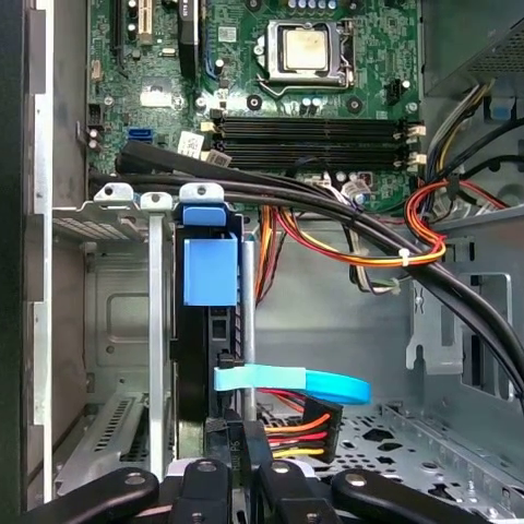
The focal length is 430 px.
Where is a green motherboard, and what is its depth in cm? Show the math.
Location: (140, 90)
Edge pixels: (88, 86), (417, 86)
Size in pixels = 417 - 88 = 329 px
Actual size ~ 24.5 cm
Distance = focal length * actual size / size in pixels = 430 * 24.5 / 329 = 32.0 cm
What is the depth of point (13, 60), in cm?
15.0
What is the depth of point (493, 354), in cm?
20.8
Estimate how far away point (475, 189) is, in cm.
27.4
